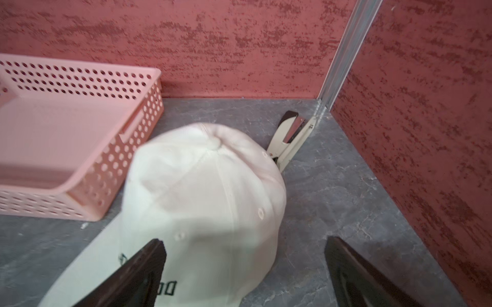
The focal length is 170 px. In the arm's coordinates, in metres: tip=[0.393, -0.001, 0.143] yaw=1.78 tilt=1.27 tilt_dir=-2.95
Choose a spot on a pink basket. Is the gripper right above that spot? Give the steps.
Pink basket: pixel (81, 112)
Where the gripper would land: (238, 284)
Gap right in the image ≈ -0.323 m
Gap up in the image ≈ 0.262 m
Image right, in the arm's axes = (cos(yaw), sin(yaw)) = (cos(1.78), sin(1.78)) = (-0.208, 0.978)
Image up, in the arm's axes = (-sin(yaw), cos(yaw)) = (-0.978, -0.208)
Move = gap right × image right + gap up × image up = -0.323 × (-0.208, 0.978) + 0.262 × (-0.978, -0.208) = (-0.189, -0.370) m
Target = tip + move = (0.393, -0.001) + (-0.189, -0.370) = (0.204, -0.371) m
Distance to move = √((-0.189)² + (-0.370)²) = 0.415 m
Lined up (within 0.02 m)? 0.415 ≥ 0.02, so no
